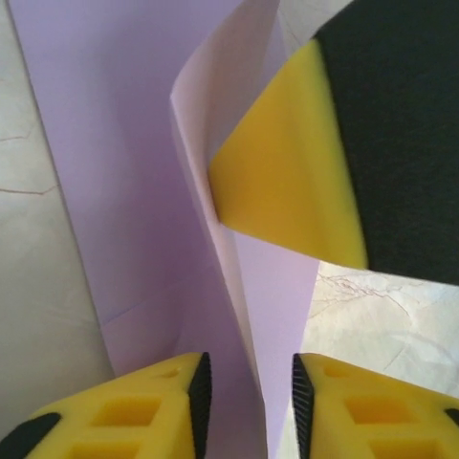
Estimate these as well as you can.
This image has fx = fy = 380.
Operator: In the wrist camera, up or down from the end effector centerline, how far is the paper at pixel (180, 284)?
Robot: up by 0.5 inches
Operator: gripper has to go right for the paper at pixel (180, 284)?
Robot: no
